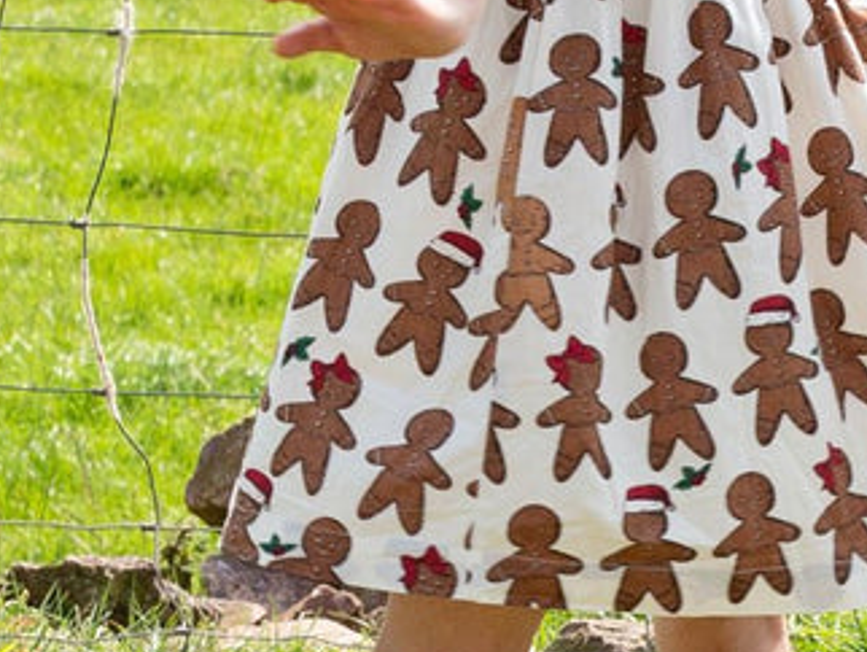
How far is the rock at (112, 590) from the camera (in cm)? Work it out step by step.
Edges: (7, 588), (186, 592)
Actual size ≈ 27.6 cm
Apparent size = sqrt((186 - 7)^2 + (592 - 588)^2) = 179 px
Focal length ≈ 2910 px
Distance = focal length * actual size / apparent size = 2910 * 27.6 / 179 = 448.7 cm
